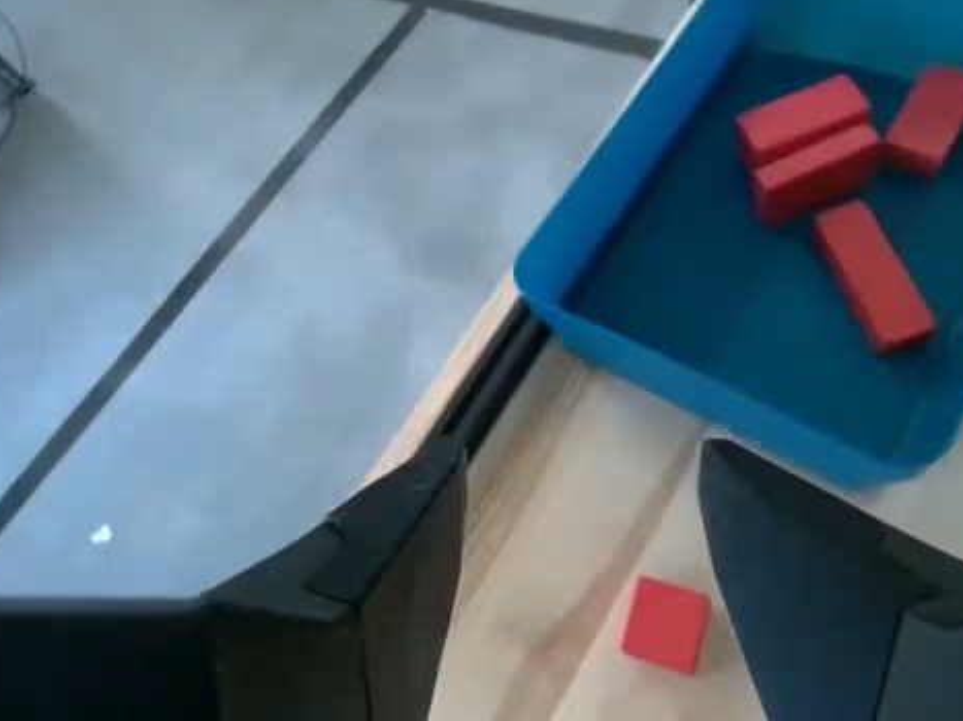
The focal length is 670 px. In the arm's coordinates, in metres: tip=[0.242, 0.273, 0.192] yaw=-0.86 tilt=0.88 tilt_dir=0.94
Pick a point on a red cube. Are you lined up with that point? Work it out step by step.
Red cube: at (669, 608)
Going straight down, the gripper lands at: (684, 615)
Offset right in the picture ≈ -0.006 m
Offset up in the picture ≈ 0.002 m
Picture right, in the arm's axes = (cos(yaw), sin(yaw)) = (cos(-0.86), sin(-0.86)) = (0.652, -0.758)
Picture up, in the arm's axes = (-sin(yaw), cos(yaw)) = (0.758, 0.652)
Move = offset right × picture right + offset up × picture up = -0.006 × (0.652, -0.758) + 0.002 × (0.758, 0.652) = (-0.002, 0.006) m
Target = tip + move = (0.242, 0.273) + (-0.002, 0.006) = (0.240, 0.279) m
Distance to move = √((-0.002)² + 0.006²) = 0.006 m
Lined up (within 0.02 m)? 0.006 < 0.02, so yes
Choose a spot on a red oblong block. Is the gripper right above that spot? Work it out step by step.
Red oblong block: at (889, 307)
Going straight down, the gripper lands at: (684, 615)
Offset right in the picture ≈ 0.105 m
Offset up in the picture ≈ 0.129 m
Picture right, in the arm's axes = (cos(yaw), sin(yaw)) = (cos(-0.86), sin(-0.86)) = (0.652, -0.758)
Picture up, in the arm's axes = (-sin(yaw), cos(yaw)) = (0.758, 0.652)
Move = offset right × picture right + offset up × picture up = 0.105 × (0.652, -0.758) + 0.129 × (0.758, 0.652) = (0.166, 0.005) m
Target = tip + move = (0.242, 0.273) + (0.166, 0.005) = (0.408, 0.278) m
Distance to move = √(0.166² + 0.005²) = 0.166 m
Lined up (within 0.02 m)? 0.166 ≥ 0.02, so no
